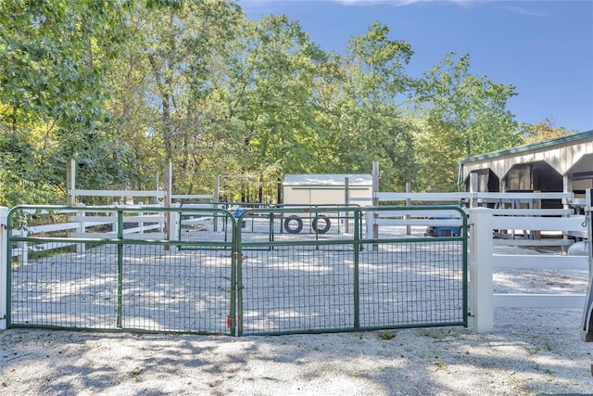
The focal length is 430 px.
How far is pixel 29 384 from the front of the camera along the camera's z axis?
2.98 m

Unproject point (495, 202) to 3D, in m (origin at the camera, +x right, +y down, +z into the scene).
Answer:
(6.25, 0.15, 13.51)

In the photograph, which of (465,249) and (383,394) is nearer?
(383,394)

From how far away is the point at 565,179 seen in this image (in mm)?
10633

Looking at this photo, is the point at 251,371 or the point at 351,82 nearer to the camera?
the point at 251,371

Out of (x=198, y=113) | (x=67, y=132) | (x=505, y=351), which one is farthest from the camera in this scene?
(x=198, y=113)

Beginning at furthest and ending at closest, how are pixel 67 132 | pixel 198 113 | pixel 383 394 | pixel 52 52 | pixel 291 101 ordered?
pixel 291 101 > pixel 198 113 > pixel 67 132 > pixel 52 52 > pixel 383 394

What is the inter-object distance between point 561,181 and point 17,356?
15162 millimetres

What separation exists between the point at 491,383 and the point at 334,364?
1117 millimetres

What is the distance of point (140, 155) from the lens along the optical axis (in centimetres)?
1576

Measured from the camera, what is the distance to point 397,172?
3206cm

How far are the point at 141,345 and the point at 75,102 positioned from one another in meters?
4.66

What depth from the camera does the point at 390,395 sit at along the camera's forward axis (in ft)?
9.24

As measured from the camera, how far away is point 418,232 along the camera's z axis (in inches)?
685

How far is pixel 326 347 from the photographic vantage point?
146 inches

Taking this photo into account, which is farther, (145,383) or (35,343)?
(35,343)

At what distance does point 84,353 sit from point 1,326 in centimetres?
122

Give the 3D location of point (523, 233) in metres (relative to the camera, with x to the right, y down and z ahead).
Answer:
(6.52, 1.01, 12.31)

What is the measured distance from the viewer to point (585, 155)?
962 centimetres

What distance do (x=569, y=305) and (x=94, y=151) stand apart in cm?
1121

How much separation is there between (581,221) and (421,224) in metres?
6.78

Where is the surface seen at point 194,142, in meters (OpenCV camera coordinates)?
(-4.29, -2.33, 18.02)

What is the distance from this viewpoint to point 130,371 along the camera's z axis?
3.18 m
